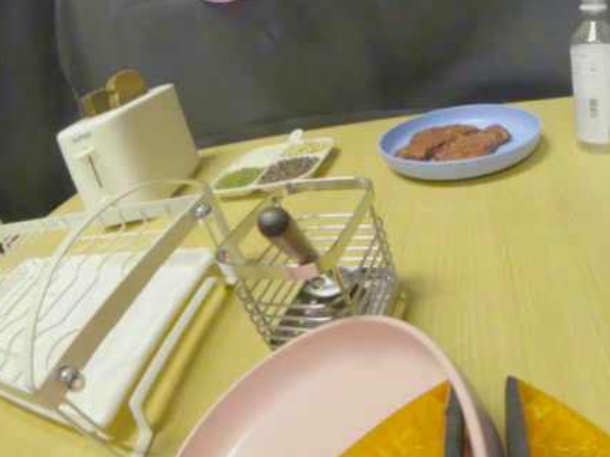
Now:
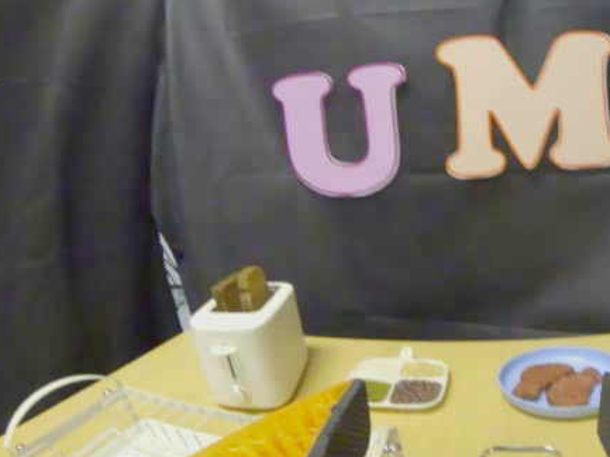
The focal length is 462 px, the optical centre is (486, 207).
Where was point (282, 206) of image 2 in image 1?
[180, 25]
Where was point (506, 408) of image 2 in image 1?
[386, 175]
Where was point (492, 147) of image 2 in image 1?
out of view
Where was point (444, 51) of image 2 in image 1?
out of view
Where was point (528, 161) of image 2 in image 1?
out of view
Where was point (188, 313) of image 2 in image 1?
hidden
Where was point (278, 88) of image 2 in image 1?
out of view
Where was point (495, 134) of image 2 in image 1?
out of view
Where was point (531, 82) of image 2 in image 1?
out of view
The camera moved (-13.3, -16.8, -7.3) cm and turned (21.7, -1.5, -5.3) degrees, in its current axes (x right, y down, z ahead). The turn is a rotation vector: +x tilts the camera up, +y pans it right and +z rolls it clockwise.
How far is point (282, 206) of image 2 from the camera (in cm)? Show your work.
In image 1: (180, 25)
Lens distortion: too large to triangulate
Depth ≈ 91.9 cm
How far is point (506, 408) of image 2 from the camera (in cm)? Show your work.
In image 1: (386, 175)
Lens distortion: too large to triangulate
Depth ≈ 57.6 cm
